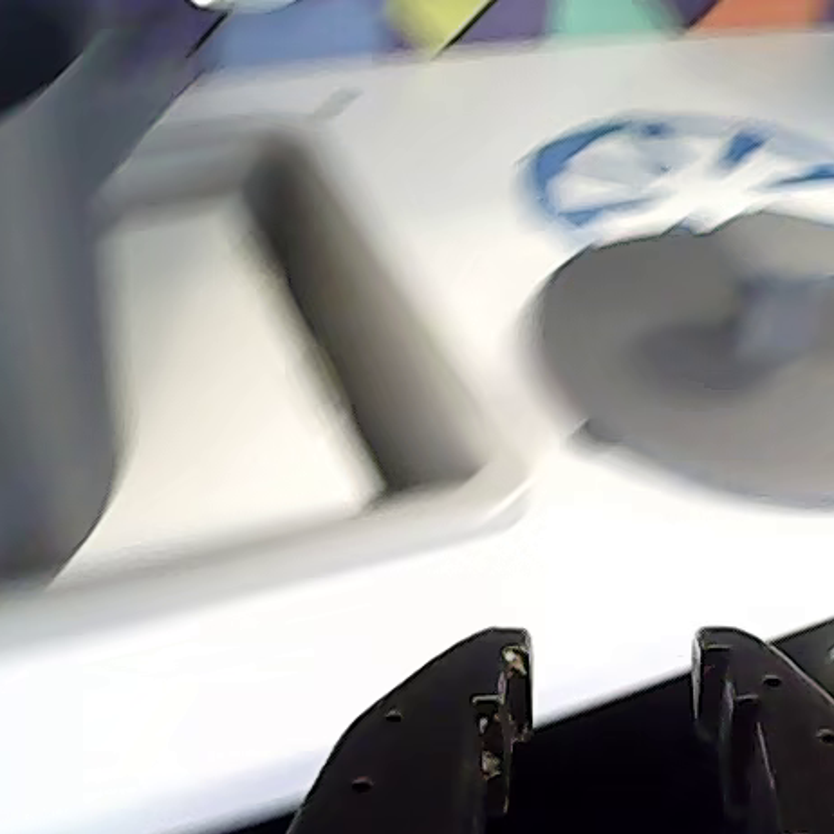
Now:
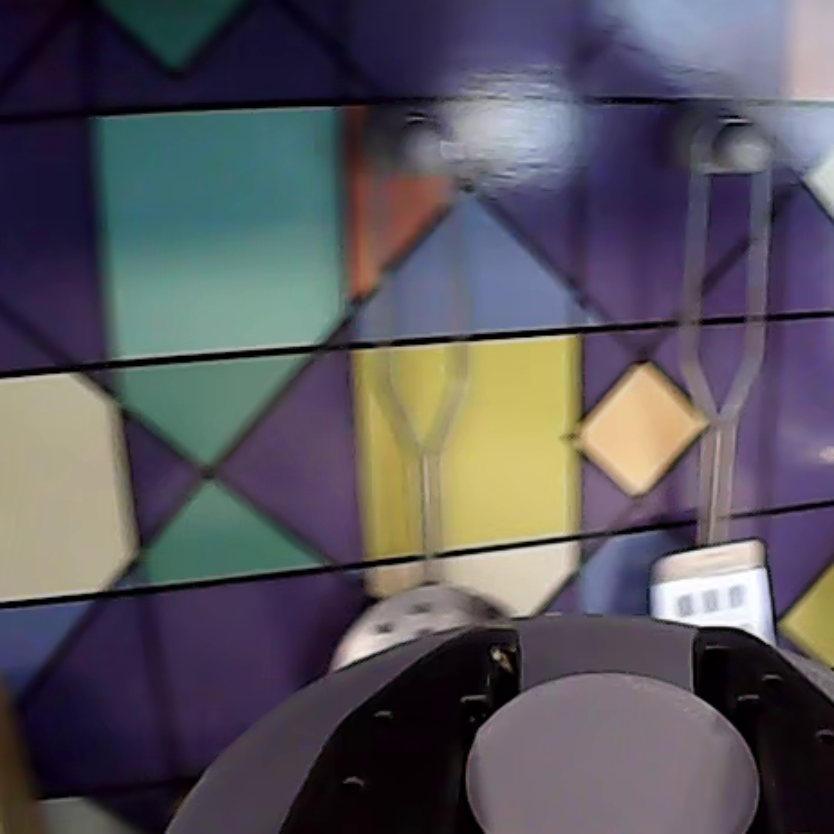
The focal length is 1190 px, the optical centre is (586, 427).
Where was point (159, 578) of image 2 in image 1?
out of view
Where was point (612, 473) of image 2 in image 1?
out of view
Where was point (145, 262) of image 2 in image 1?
out of view
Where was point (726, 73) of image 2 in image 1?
out of view
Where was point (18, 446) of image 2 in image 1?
out of view
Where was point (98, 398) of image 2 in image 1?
out of view
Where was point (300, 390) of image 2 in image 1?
out of view
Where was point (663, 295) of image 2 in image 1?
out of view
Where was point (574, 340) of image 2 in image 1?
out of view
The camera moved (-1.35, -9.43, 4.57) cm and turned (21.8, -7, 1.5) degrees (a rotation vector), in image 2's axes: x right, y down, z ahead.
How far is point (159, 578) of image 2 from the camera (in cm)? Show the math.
In image 1: out of view, so can't triangulate
Depth: about 31.3 cm
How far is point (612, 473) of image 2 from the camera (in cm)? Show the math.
In image 1: out of view, so can't triangulate
Depth: about 34.5 cm
